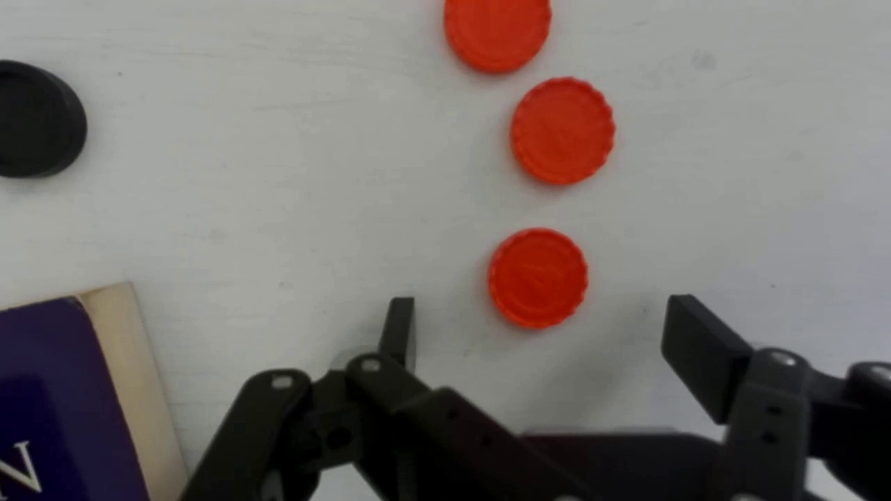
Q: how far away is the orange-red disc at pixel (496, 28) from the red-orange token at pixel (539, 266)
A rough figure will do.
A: 7 centimetres
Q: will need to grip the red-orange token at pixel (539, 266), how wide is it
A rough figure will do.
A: 3 centimetres
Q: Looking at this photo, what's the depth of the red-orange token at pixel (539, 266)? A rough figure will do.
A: 16 centimetres
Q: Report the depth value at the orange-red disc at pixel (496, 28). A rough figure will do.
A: 15 centimetres
